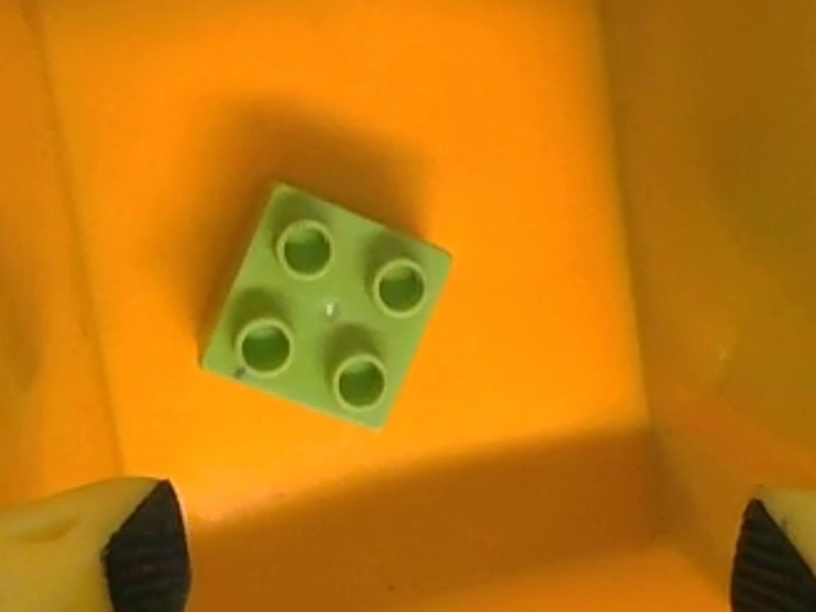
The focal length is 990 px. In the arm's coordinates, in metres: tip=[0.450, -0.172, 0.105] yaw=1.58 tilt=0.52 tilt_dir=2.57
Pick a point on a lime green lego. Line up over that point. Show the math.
Lime green lego: at (335, 291)
Spot straight below the gripper: (333, 379)
Gap right in the picture ≈ 0.000 m
Gap up in the picture ≈ 0.014 m
Picture right, in the arm's axes = (cos(yaw), sin(yaw)) = (cos(1.58), sin(1.58)) = (-0.009, 1.000)
Picture up, in the arm's axes = (-sin(yaw), cos(yaw)) = (-1.000, -0.009)
Move = gap right · picture right + gap up · picture up = 0.000 · (-0.009, 1.000) + 0.014 · (-1.000, -0.009) = (-0.014, 0.000) m
New position = tip + move = (0.450, -0.172) + (-0.014, 0.000) = (0.436, -0.172) m
Length of the move = √((-0.014)² + 0.000²) = 0.014 m
Lined up before the move (within 0.02 m)? 0.014 < 0.02, so yes
